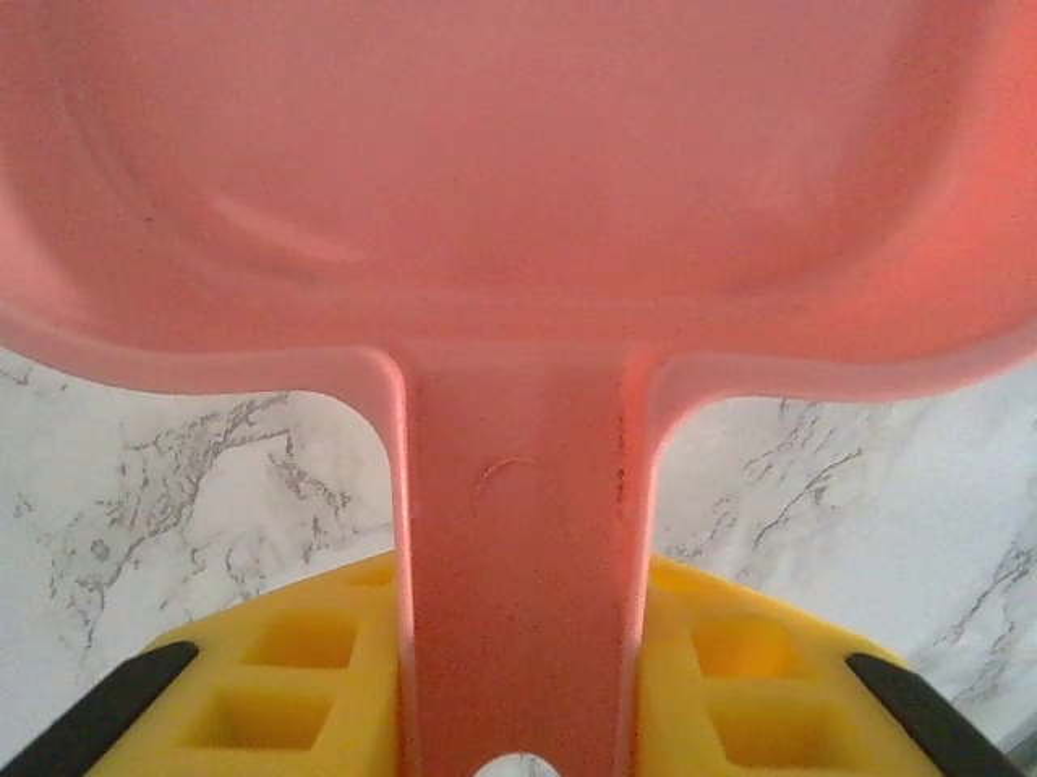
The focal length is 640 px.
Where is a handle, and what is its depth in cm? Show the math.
Pixel: (524, 494)
Edges: (401, 563), (645, 563)
Size in the image = 645 − 401 = 244 px
Actual size ≈ 2.5 cm
Depth = focal length × actual size / size in the image = 640 × 2.5 / 244 = 6.6 cm
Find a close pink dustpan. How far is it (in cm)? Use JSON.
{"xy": [524, 230], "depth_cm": 9.0}
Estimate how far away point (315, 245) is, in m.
0.090
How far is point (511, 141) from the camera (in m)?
0.088
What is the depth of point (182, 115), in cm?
8.7
